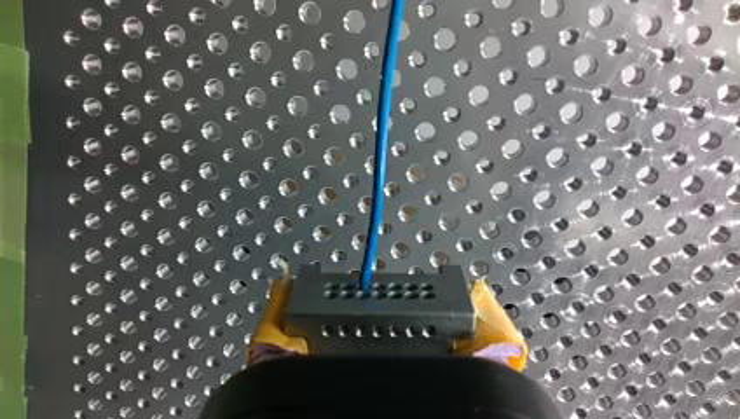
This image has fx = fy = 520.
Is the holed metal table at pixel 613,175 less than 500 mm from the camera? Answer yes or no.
yes

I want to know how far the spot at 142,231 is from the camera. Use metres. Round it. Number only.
0.27

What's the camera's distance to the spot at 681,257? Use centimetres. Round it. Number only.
25

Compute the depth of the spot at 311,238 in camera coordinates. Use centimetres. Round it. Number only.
26

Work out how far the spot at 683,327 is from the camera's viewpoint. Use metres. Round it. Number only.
0.26

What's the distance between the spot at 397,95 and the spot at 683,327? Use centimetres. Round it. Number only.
18

